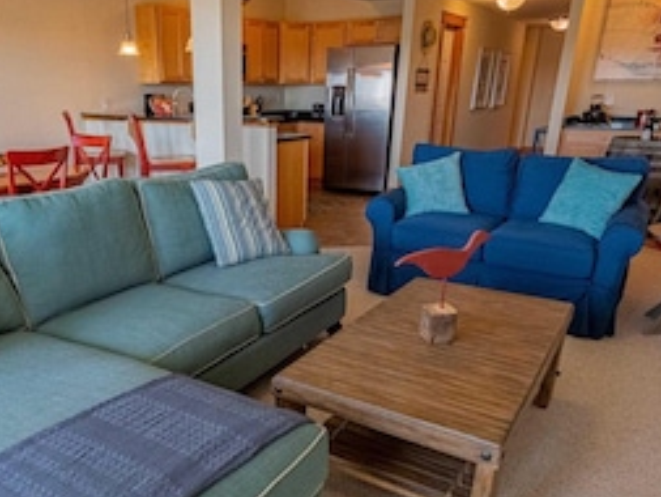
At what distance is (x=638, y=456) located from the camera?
7.24 ft

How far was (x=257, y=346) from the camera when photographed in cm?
229

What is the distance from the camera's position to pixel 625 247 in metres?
3.12

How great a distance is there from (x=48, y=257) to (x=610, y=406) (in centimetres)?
231

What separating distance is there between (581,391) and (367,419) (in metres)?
1.41

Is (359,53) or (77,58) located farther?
(359,53)

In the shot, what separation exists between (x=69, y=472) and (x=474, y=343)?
4.54ft

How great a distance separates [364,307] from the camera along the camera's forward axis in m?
3.57

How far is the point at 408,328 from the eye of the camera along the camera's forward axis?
2.15 metres

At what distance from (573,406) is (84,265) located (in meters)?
2.05

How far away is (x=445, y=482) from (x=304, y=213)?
13.6 feet

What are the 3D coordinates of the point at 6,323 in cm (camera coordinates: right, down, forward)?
(-112, 26, 188)

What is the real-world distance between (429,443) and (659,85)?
242 inches

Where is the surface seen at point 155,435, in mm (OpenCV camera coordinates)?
(-403, 429, 1254)

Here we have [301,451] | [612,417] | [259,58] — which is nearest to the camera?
[301,451]

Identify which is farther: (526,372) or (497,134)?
(497,134)

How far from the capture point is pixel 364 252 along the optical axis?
15.5 ft

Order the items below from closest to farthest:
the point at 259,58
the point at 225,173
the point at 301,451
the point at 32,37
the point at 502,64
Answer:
the point at 301,451 → the point at 225,173 → the point at 32,37 → the point at 259,58 → the point at 502,64

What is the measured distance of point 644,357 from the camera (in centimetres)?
307

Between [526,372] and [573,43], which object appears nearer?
[526,372]

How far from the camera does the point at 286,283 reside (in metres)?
2.51

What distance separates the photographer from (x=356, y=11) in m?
8.07

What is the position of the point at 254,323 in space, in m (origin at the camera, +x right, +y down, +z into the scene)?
(-0.31, 0.31, 2.27)
